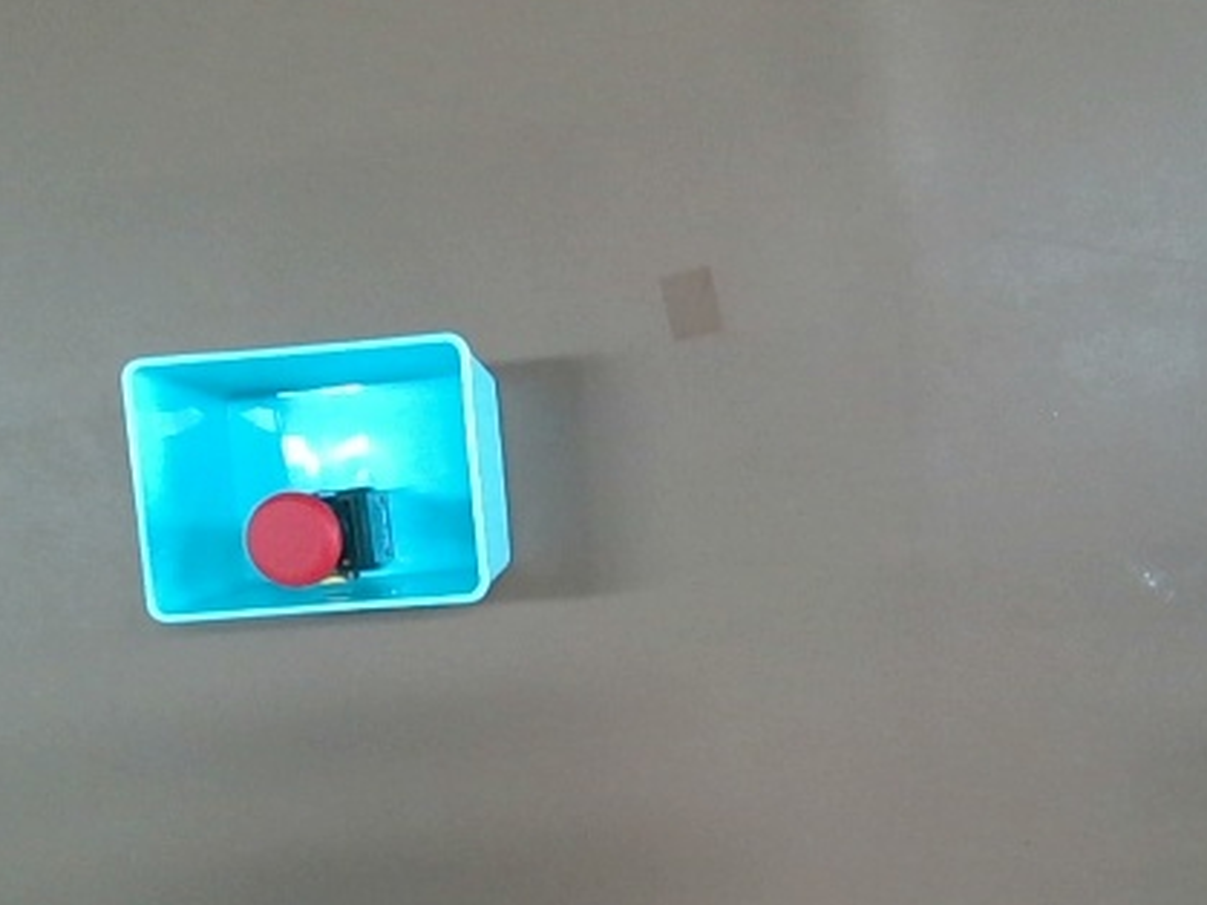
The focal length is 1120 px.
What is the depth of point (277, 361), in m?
0.46
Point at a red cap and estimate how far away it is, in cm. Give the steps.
Location: (295, 534)
Opposite edges: (246, 540), (344, 540)
Size in pixels = 344 - 246 = 98 px
Physical size ≈ 4.0 cm
Depth = focal length · physical size / size in pixels = 1120 · 4.0 / 98 = 45.7 cm
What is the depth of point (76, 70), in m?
0.51
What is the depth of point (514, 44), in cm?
50.2
